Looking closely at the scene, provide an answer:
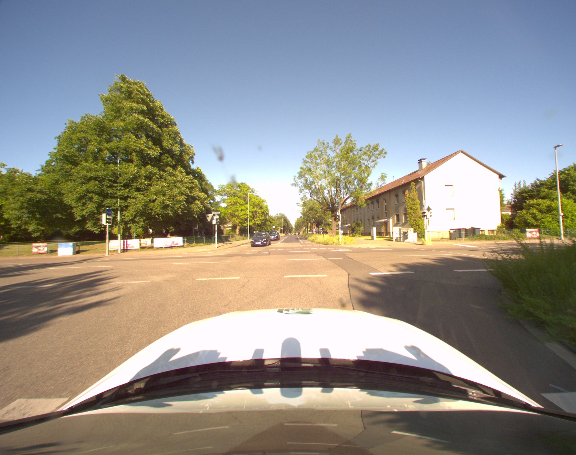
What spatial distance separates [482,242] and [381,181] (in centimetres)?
1138

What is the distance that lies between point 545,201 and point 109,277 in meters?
36.0

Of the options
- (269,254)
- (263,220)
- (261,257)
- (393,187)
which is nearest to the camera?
(261,257)

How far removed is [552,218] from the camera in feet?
71.0

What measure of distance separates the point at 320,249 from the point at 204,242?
49.4 ft

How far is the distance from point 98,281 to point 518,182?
7273cm

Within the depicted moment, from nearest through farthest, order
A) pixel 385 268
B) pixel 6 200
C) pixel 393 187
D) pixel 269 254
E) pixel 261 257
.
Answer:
pixel 385 268 → pixel 261 257 → pixel 269 254 → pixel 6 200 → pixel 393 187

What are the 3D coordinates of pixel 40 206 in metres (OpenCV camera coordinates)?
(-19.96, -1.57, 17.12)

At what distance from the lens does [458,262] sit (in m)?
8.96

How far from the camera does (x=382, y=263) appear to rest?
9.24 m

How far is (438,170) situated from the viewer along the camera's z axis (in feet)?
82.6

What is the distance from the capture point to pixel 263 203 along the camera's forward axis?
137ft

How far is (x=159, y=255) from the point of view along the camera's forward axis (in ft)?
54.8

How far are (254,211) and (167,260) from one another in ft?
108

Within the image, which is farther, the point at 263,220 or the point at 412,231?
the point at 263,220

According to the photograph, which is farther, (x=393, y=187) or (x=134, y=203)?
(x=393, y=187)

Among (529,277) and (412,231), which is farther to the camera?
(412,231)

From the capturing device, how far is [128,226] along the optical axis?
766 inches

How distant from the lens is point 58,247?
20.8 meters

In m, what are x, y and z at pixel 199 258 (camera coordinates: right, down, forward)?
(-5.61, 1.91, 13.04)

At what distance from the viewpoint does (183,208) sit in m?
18.8

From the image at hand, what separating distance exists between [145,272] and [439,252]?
48.3 ft

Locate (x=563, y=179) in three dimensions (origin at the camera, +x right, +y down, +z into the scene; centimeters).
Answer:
(2841, -479, 2252)
